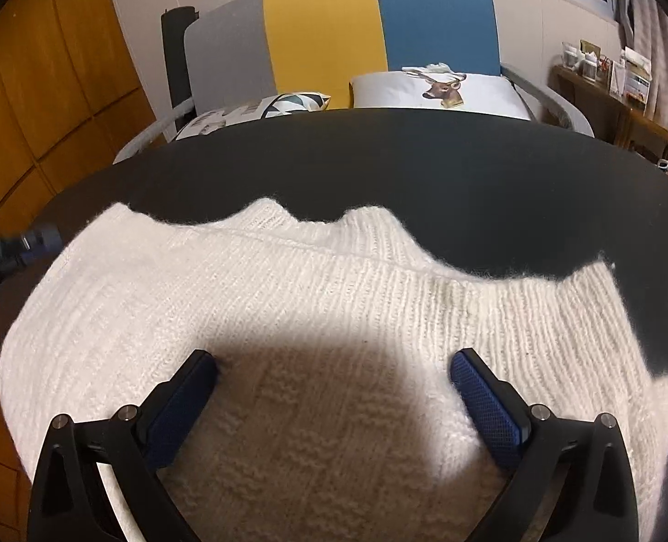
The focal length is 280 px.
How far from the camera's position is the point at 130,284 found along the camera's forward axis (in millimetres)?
144

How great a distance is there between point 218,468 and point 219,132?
0.478 metres

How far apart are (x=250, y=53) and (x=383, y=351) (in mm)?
1067

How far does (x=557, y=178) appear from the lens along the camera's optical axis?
20.4cm

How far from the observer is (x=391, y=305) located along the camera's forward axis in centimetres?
11.7

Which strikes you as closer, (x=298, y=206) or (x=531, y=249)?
(x=531, y=249)

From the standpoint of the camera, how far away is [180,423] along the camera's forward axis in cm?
6.9

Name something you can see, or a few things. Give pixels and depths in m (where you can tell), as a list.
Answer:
- cluttered shelf (613, 84)
- dark worktop (429, 166): 0.235 m
- striped chair (337, 29): 0.648 m

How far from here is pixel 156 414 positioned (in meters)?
0.059

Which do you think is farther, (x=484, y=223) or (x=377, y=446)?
(x=484, y=223)

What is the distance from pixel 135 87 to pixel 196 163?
4.639 ft

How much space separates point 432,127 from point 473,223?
17.7 cm

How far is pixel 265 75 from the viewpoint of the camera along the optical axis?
2.600 feet

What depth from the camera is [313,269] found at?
0.136m

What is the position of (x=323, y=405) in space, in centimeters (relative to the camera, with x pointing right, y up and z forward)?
(-0.3, -4.6, 8.9)

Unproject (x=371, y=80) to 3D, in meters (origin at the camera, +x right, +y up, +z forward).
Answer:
(0.111, 0.549, 0.676)

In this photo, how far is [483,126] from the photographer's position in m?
0.287
